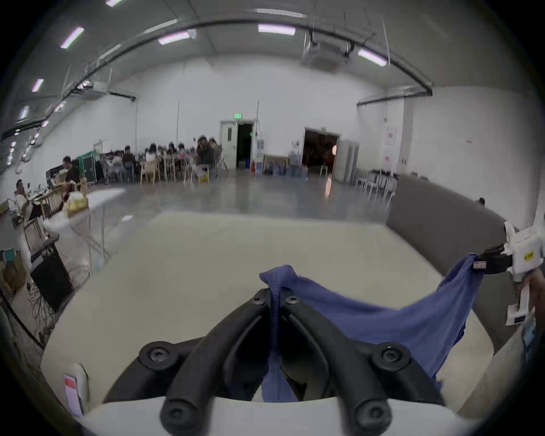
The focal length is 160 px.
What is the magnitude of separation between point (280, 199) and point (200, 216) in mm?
2402

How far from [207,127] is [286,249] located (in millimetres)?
6727

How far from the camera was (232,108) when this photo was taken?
5405 mm

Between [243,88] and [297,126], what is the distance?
276.0cm

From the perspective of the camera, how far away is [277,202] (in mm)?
3166

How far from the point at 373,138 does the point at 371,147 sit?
1.657 feet

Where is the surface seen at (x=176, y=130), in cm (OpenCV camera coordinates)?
(-409.9, -371.4, 541.9)

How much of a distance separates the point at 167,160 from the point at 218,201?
287.1 centimetres

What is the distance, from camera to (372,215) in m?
3.084

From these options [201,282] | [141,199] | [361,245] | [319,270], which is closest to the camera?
[201,282]

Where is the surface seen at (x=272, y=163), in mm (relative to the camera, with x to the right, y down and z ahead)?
(-29, -2164, 6076)

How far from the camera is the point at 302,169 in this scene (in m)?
5.976

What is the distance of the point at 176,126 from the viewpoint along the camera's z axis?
5.339 metres

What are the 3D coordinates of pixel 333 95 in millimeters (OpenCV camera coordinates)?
(2627, -5351, 5408)

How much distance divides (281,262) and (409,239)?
103.6cm

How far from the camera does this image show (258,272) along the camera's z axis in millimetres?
678

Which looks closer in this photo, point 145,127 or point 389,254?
point 389,254

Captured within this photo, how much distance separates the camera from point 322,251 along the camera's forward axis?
866 millimetres

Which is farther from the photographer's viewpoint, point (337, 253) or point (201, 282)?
point (337, 253)

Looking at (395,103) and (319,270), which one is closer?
(319,270)

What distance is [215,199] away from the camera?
3.053 metres

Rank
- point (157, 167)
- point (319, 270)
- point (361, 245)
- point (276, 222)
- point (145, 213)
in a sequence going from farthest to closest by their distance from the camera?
point (157, 167) > point (145, 213) > point (276, 222) > point (361, 245) > point (319, 270)

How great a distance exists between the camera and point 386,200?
15.140 ft
